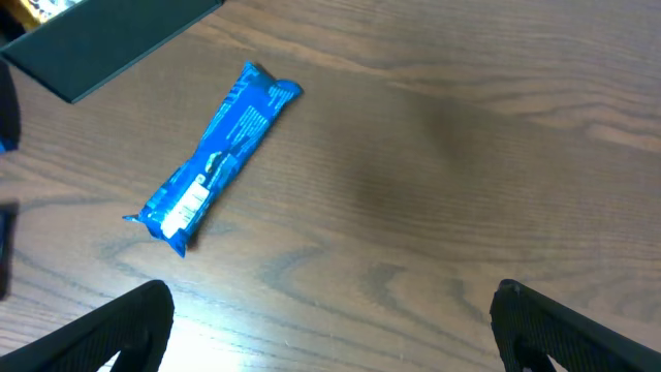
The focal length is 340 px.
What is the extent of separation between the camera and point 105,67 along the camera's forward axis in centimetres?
30.6

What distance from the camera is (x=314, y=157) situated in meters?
0.326

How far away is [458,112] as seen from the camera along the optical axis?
0.352 m

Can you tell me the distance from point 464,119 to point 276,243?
0.755 ft

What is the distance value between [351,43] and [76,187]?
11.83 inches

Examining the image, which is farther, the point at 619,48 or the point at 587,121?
the point at 619,48

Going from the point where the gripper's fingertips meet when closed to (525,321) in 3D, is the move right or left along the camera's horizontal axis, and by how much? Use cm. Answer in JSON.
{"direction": "right", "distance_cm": 4.6}

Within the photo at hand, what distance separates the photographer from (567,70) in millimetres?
377

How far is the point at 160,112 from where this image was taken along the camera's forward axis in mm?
321

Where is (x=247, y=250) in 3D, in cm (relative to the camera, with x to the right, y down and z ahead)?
(-7.2, 5.9, 30.0)

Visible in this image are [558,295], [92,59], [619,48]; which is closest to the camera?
[92,59]

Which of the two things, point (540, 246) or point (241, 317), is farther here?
point (540, 246)

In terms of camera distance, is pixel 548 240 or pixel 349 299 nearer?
pixel 349 299

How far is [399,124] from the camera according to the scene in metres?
0.342

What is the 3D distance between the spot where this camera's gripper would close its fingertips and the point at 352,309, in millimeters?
218

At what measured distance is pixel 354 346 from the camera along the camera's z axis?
0.953 ft

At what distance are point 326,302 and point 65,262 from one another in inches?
8.95

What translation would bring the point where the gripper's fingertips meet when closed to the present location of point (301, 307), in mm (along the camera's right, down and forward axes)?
(-23, 73, 199)

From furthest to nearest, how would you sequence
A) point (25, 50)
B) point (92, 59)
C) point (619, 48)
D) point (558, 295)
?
point (619, 48)
point (558, 295)
point (92, 59)
point (25, 50)

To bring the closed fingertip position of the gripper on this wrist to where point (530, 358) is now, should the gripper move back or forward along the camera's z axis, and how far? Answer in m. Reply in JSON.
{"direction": "back", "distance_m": 0.018}

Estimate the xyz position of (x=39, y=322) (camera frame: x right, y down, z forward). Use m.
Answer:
(-0.236, 0.114, 0.273)

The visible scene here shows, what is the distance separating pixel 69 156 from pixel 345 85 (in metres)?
0.270

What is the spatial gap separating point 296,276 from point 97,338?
0.237m

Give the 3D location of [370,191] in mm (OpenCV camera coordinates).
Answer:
(41, 7, 323)

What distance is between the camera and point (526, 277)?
31.8cm

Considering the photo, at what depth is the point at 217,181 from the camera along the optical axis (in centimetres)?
28.6

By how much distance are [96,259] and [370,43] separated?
0.336 meters
